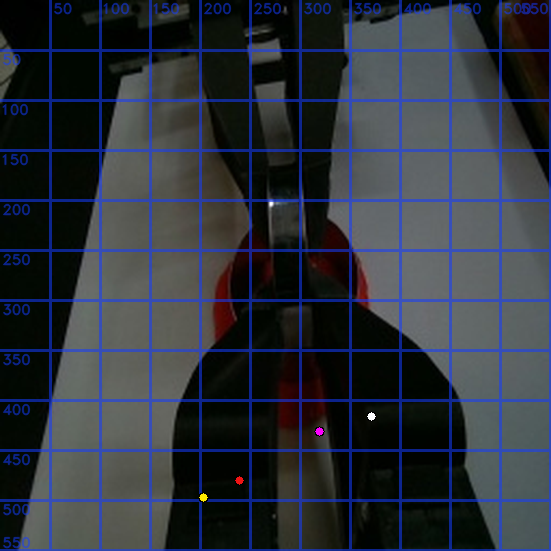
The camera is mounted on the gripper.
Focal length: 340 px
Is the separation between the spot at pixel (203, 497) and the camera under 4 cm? no
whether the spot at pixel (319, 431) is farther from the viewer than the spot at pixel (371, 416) yes
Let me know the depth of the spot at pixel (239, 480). 7.0 cm
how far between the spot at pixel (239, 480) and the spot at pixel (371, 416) 3.0 cm
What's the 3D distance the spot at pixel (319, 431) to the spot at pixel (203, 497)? 8.2 cm
